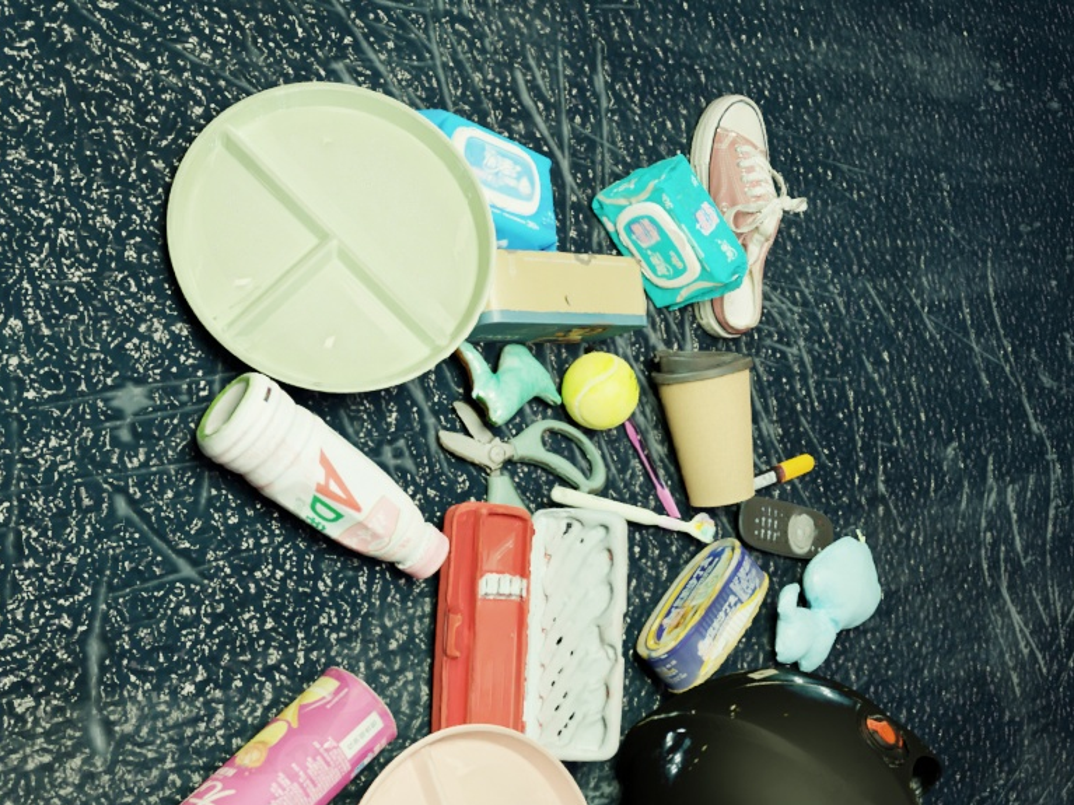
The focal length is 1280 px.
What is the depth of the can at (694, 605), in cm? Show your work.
Opposite edges: (750, 554), (656, 675)
Actual size parallel to the image plane ≈ 13.6 cm
Size in pixels = sqrt((750 - 656)^2 + (675 - 554)^2) = 153 px
Distance = focal length * actual size / size in pixels = 1280 * 13.6 / 153 = 113.8 cm
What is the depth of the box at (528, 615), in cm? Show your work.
Opposite edges: (564, 509), (564, 761)
Actual size parallel to the image plane ≈ 19.9 cm
Size in pixels = 761 - 509 = 252 px
Distance = focal length * actual size / size in pixels = 1280 * 19.9 / 252 = 101.1 cm
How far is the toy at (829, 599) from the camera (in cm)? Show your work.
Opposite edges: (775, 652), (873, 557)
Actual size parallel to the image plane ≈ 13.5 cm
Size in pixels = sqrt((873 - 775)^2 + (652 - 557)^2) = 136 px
Distance = focal length * actual size / size in pixels = 1280 * 13.5 / 136 = 127.1 cm
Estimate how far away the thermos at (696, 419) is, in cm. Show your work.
Opposite edges: (701, 350), (705, 507)
Actual size parallel to the image plane ≈ 14.2 cm
Size in pixels = sqrt((705 - 701)^2 + (507 - 350)^2) = 157 px
Distance = focal length * actual size / size in pixels = 1280 * 14.2 / 157 = 115.8 cm
